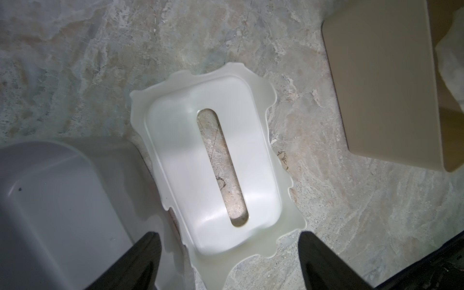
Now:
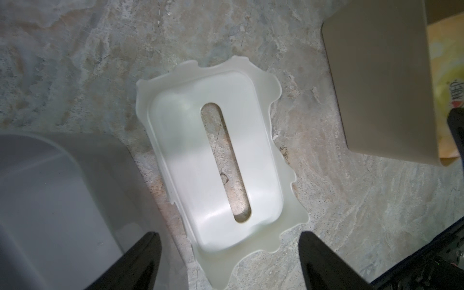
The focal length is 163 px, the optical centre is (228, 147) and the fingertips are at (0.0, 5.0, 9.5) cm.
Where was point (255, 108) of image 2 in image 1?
[252, 112]
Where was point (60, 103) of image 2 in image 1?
[61, 112]
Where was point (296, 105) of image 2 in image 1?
[295, 108]
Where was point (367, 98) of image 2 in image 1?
[368, 101]
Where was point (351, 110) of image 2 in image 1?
[353, 113]
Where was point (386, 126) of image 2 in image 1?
[388, 131]
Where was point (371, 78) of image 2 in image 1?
[372, 81]
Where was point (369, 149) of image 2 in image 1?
[372, 153]
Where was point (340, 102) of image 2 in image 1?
[341, 104]
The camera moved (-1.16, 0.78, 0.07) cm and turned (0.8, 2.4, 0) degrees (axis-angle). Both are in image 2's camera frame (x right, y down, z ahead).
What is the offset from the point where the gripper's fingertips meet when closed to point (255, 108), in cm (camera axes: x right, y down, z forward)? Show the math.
Same point in image 1: (252, 112)
Lens distortion: small
Corrected for the turn = (252, 112) rotated by (-0.8, -2.4, 0) degrees = (245, 115)
Shift in x = 245 − 255 = -10 px
Pixels from centre = 245 − 228 = 17 px
Depth = (focal length × move right − pixels from centre × move ahead) / shift = (163 × (-1.16) − 17 × 0.07) / (-10) = (-189.08 − 1.19) / (-10) = -190.27 / (-10) = 19.0 cm
Right of the camera ≈ 3.1 cm
Down from the camera ≈ -4.4 cm
From the fingertips = (right, down, depth) − fingertips = (3.1, -4.4, 19.0) − (0.0, 5.0, 9.5) = (3.1, -9.4, 9.5) cm
Is that point where the fingertips would close? no
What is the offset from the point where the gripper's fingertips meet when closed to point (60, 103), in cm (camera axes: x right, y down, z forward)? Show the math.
Same point in image 1: (61, 112)
Lens distortion: small
Corrected for the turn = (61, 112) rotated by (-0.8, -2.4, 0) degrees = (47, 113)
Shift in x = 47 − 60 = -13 px
Pixels from centre = 47 − 228 = -181 px
Depth = (focal length × move right − pixels from centre × move ahead) / shift = (163 × (-1.16) − (-181) × 0.07) / (-13) = (-189.08 − (-12.67)) / (-13) = -176.41 / (-13) = 13.6 cm
Right of the camera ≈ -14.1 cm
Down from the camera ≈ -3.5 cm
From the fingertips = (right, down, depth) − fingertips = (-14.1, -3.5, 13.6) − (0.0, 5.0, 9.5) = (-14.1, -8.5, 4.1) cm
Is that point where the fingertips would close? no
